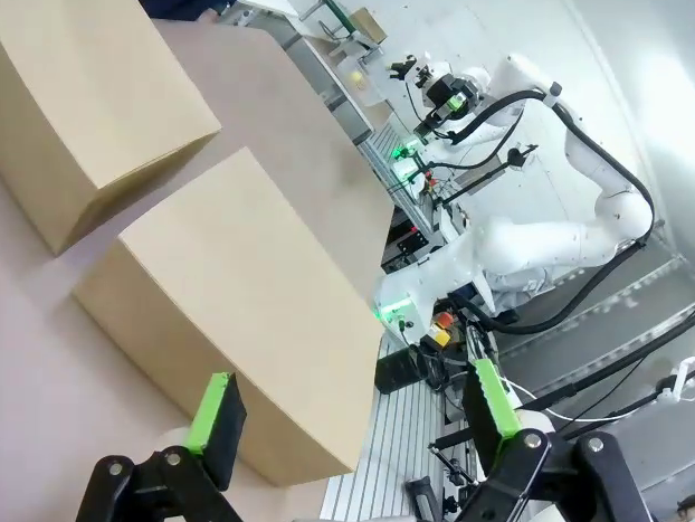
Query: camera-to-spot at pixel (359,172) minus camera-to-spot at pixel (24,436)? Roughly is fine.
Result: 78 cm
Query: In terms of distance to the camera, which is greater: the spot at pixel (75,370) or the spot at pixel (674,267)?
Result: the spot at pixel (674,267)
Query: distance the spot at pixel (75,370) and the spot at pixel (44,46)
Roughly is fine.
Result: 23 cm
Query: What's the depth to the spot at pixel (210,503)? Roughly is fine.
Result: 7 cm
Query: need distance the spot at pixel (24,436) to the spot at pixel (210,503)
Roughly is fine.
Result: 19 cm
Query: I want to know how far the spot at pixel (44,46) is from the camera. Roughly is fine.
Result: 20 cm
Query: Camera distance of the spot at pixel (272,329)? Roughly is fine.
Result: 29 cm
